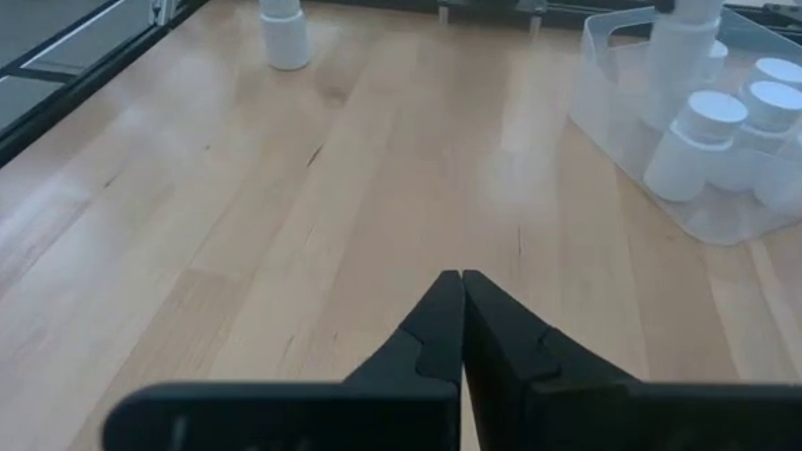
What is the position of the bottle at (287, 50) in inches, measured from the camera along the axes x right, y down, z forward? (-4.8, -6.7, 17.1)
